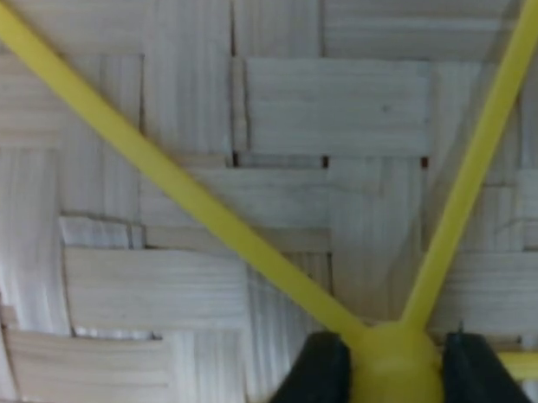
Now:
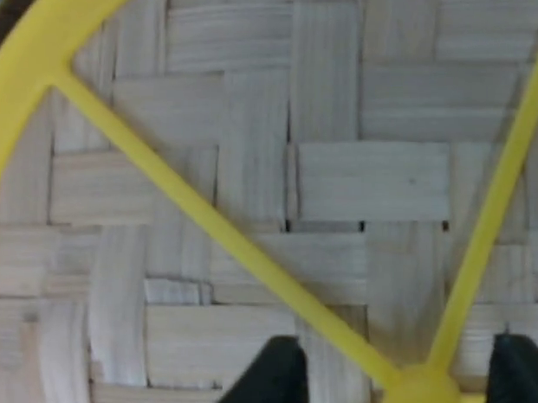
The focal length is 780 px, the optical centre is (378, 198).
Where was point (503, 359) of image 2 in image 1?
on the gripper
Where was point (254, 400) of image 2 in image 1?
on the gripper
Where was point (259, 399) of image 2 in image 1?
on the gripper
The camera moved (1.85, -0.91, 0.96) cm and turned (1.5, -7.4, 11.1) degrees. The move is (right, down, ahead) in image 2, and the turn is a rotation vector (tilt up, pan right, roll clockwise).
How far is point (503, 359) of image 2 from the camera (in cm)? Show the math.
In image 1: it moves with the camera, so can't triangulate
Estimated depth ≈ 10.7 cm
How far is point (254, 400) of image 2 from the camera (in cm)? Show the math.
In image 1: it moves with the camera, so can't triangulate
Estimated depth ≈ 9.3 cm
